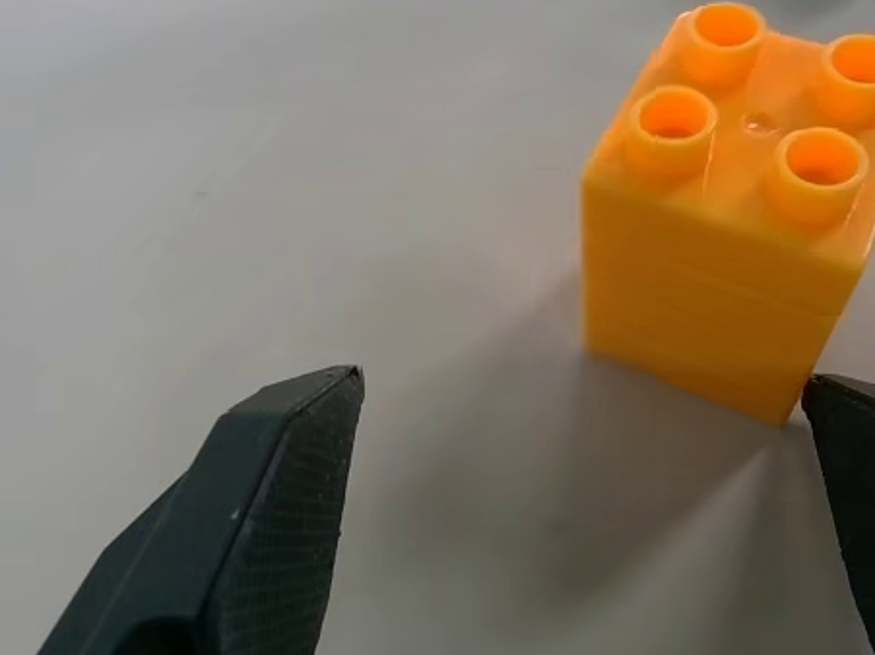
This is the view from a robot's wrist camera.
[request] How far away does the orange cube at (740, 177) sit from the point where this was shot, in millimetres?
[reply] 88
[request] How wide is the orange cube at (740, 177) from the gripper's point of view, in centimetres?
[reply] 3.3
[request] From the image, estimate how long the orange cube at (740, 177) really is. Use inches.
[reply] 1.9
